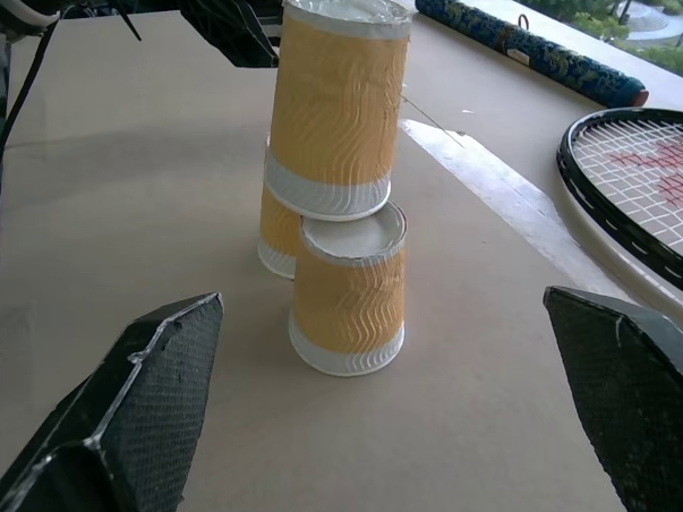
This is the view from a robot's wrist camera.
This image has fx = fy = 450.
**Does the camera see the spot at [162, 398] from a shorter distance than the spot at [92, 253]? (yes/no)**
Yes

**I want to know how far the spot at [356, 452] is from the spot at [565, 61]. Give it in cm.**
~53.0 centimetres

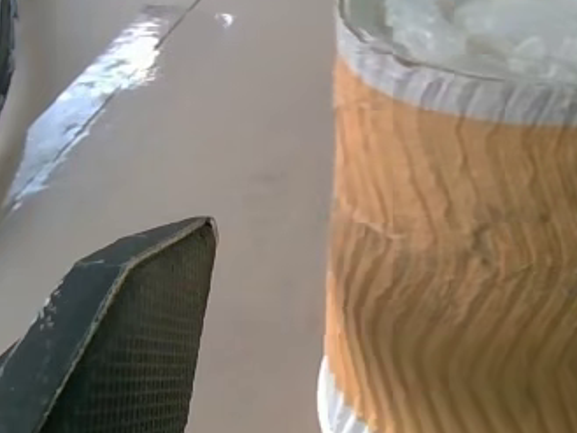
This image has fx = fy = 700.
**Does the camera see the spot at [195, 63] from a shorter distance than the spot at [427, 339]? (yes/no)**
No

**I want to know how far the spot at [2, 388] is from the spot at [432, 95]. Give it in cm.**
~5.3 centimetres

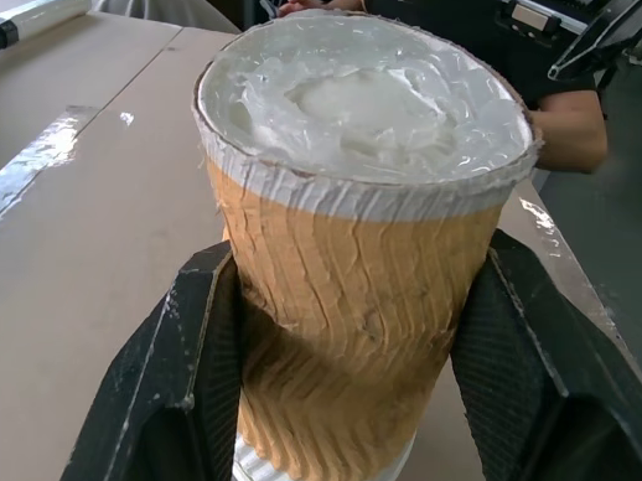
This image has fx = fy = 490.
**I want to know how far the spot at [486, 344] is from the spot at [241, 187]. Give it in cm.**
~4.2 centimetres

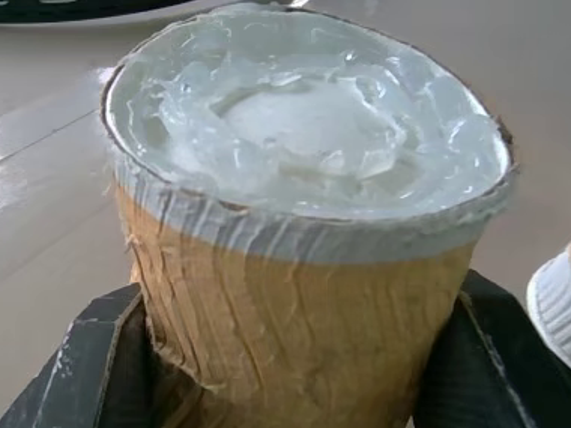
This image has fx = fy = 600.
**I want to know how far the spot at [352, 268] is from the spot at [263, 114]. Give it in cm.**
~2.8 centimetres

